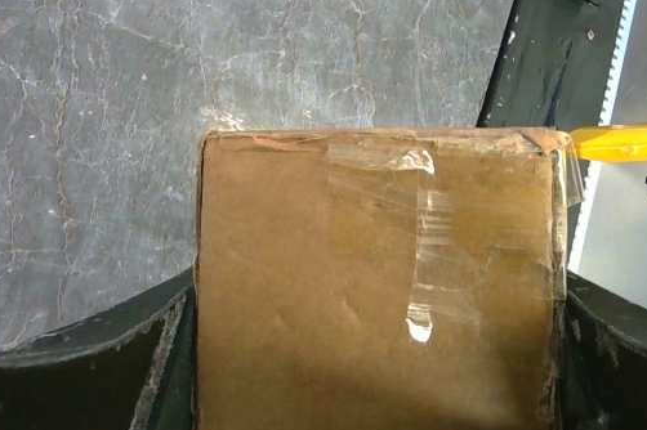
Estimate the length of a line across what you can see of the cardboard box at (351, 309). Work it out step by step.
Physical span ≈ 6.7 cm
Edges: (199, 309), (556, 309)
Apparent span = 556 - 199 = 357 px
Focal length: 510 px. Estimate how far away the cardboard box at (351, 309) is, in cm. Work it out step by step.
Depth = focal length · physical span / apparent span = 510 · 6.7 / 357 = 9.6 cm
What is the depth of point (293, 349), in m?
0.09
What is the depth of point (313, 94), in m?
0.33
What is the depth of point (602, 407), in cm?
7.9
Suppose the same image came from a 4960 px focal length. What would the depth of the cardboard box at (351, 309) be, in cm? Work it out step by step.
Depth = focal length · physical span / apparent span = 4960 · 6.7 / 357 = 93.1 cm
